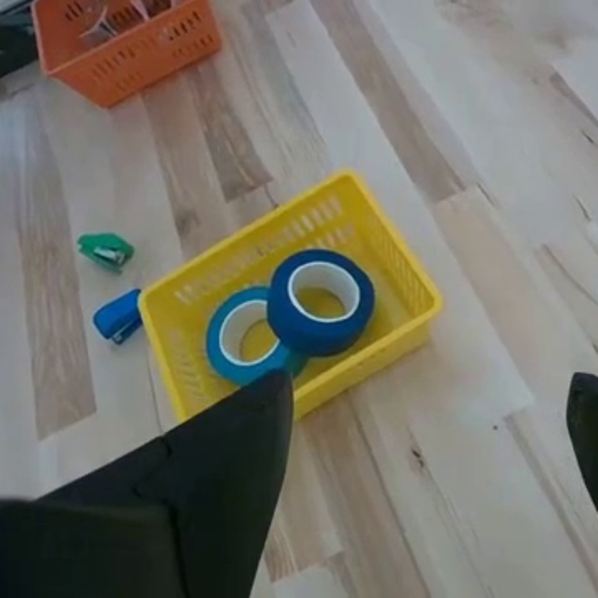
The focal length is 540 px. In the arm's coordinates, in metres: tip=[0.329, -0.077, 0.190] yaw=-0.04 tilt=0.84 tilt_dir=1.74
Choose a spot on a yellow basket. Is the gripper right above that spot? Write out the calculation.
Yellow basket: at (334, 218)
Where the gripper would land: (484, 498)
Gap right in the picture ~ -0.079 m
Gap up in the picture ~ 0.166 m
Picture right, in the arm's axes = (cos(yaw), sin(yaw)) = (cos(-0.04), sin(-0.04)) = (0.999, -0.040)
Picture up, in the arm's axes = (-sin(yaw), cos(yaw)) = (0.040, 0.999)
Move = gap right * picture right + gap up * picture up = -0.079 * (0.999, -0.040) + 0.166 * (0.040, 0.999) = (-0.072, 0.169) m
New position = tip + move = (0.329, -0.077) + (-0.072, 0.169) = (0.257, 0.092) m
Length of the move = sqrt((-0.072)**2 + 0.169**2) = 0.184 m
Lined up (within 0.02 m)? 0.184 >= 0.02, so no
